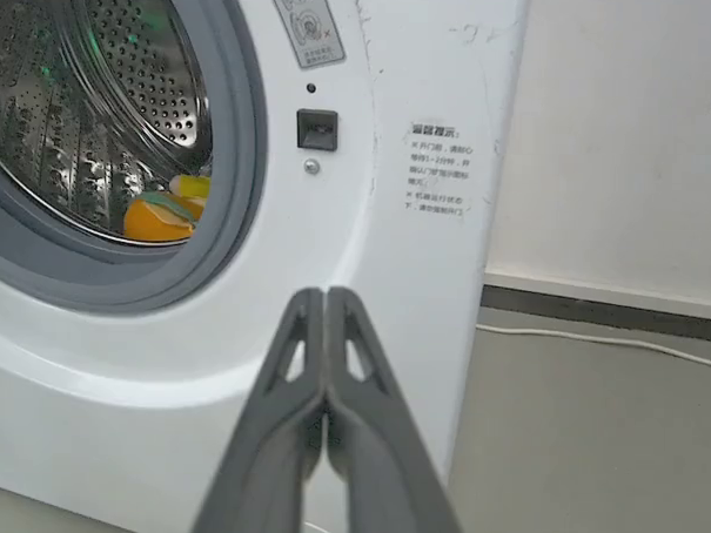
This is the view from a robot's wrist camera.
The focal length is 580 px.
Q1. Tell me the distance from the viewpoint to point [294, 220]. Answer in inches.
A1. 13.6 in

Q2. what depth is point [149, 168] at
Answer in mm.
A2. 660 mm

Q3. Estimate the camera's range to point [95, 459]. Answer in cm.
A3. 52.2 cm

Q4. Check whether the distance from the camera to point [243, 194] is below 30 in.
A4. yes

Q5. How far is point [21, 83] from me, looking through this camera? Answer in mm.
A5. 521 mm

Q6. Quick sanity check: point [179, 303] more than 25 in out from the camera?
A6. no

